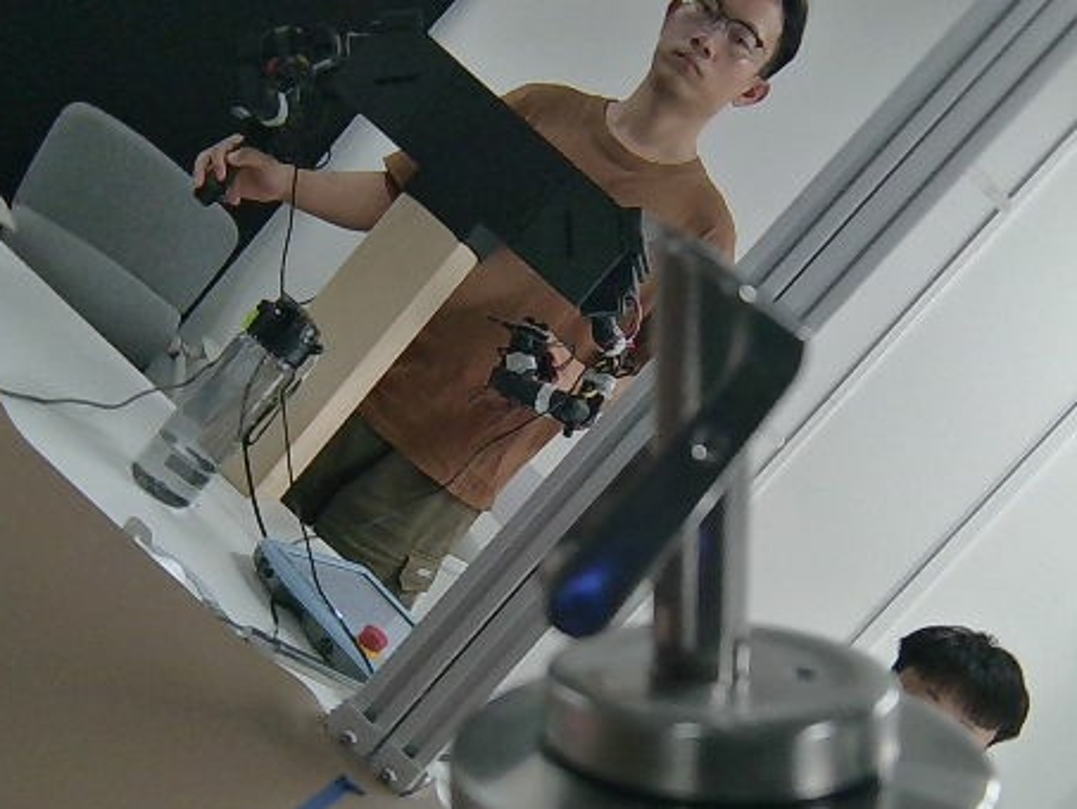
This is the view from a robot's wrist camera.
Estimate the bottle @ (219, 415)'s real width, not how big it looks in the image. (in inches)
2.9 inches
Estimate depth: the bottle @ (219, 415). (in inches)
43.1 inches
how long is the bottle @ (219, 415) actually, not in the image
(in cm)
23.9 centimetres
